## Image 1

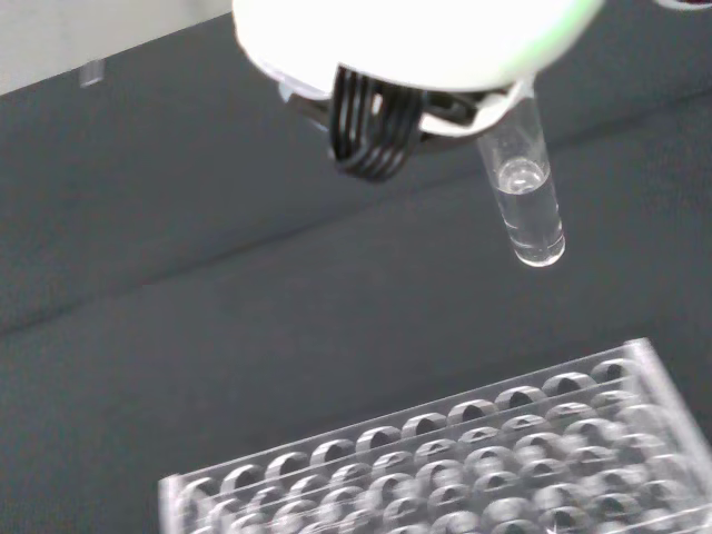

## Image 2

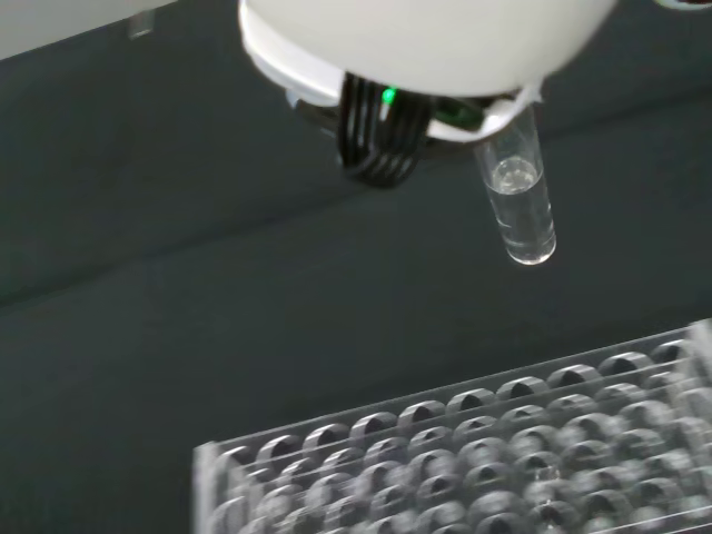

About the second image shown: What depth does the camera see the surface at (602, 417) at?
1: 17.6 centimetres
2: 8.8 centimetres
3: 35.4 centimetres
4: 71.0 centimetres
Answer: 3: 35.4 centimetres
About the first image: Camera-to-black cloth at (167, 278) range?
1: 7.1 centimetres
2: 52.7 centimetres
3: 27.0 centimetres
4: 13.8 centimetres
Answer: 2: 52.7 centimetres
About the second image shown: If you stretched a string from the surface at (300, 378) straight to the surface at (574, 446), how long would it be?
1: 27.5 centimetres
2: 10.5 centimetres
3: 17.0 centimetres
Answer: 3: 17.0 centimetres
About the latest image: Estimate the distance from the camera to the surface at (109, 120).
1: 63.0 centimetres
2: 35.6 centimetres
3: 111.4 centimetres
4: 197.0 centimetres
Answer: 1: 63.0 centimetres
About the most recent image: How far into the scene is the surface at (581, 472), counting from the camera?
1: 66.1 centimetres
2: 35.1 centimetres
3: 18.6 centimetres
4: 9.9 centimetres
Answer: 2: 35.1 centimetres
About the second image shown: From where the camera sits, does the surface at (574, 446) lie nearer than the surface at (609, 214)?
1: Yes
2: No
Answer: 1: Yes
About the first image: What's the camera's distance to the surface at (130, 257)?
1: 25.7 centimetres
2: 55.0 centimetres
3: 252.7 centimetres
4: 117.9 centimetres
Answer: 2: 55.0 centimetres
